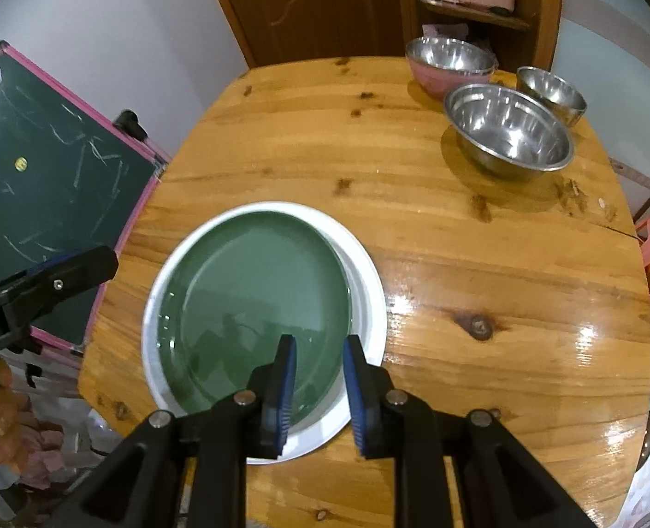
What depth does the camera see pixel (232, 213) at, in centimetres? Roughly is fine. ~27 cm.
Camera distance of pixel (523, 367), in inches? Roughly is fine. ~7 in.
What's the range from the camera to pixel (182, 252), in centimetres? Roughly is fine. ~26 cm.
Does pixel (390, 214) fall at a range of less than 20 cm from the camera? Nope.
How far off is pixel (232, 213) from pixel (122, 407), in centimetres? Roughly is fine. ~25 cm.
